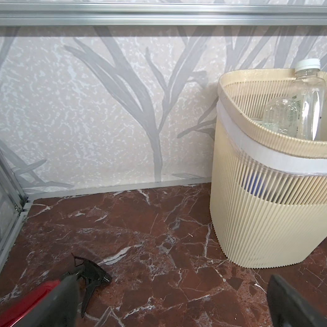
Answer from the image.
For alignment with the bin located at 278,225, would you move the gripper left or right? Right, I think.
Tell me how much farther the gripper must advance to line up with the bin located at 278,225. Something like 7.4 inches.
